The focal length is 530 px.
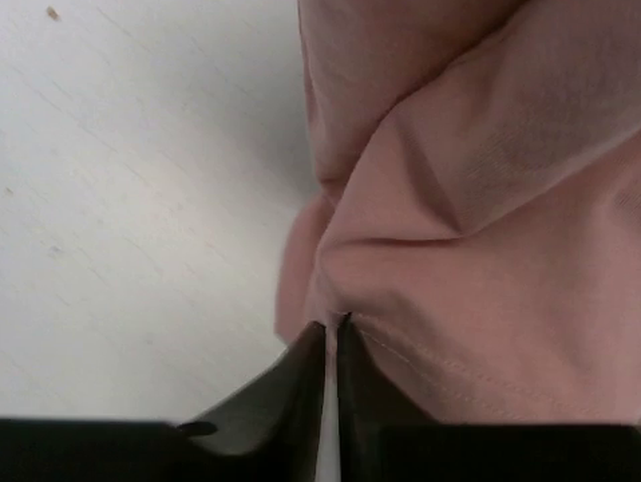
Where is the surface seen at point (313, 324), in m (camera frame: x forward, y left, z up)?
(0.140, 0.002, -0.023)

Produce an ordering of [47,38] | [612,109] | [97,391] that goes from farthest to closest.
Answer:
[47,38] > [97,391] > [612,109]

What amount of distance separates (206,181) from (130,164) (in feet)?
0.109

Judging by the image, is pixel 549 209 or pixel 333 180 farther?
pixel 333 180

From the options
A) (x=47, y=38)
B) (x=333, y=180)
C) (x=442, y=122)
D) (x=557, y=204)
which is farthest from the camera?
(x=47, y=38)

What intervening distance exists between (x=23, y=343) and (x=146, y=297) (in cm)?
5.3

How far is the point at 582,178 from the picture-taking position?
131 mm

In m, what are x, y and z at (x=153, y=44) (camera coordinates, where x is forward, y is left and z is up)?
(0.224, 0.068, 0.080)

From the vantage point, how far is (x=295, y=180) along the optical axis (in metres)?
0.202

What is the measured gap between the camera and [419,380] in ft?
0.459

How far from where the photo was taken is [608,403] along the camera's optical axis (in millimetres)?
148

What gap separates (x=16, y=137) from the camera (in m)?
0.228

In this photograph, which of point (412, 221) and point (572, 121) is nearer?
point (572, 121)

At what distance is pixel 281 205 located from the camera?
20.1 centimetres

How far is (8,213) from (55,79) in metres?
0.059

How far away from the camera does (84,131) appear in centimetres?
22.2

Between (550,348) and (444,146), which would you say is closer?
(444,146)

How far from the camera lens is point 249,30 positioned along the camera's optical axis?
218 mm

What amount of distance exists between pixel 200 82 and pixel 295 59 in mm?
39

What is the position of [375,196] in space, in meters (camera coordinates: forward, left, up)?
(0.128, -0.013, 0.011)

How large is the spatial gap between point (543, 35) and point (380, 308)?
7.5cm

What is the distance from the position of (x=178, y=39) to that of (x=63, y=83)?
0.052 meters

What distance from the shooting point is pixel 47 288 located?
0.211 m
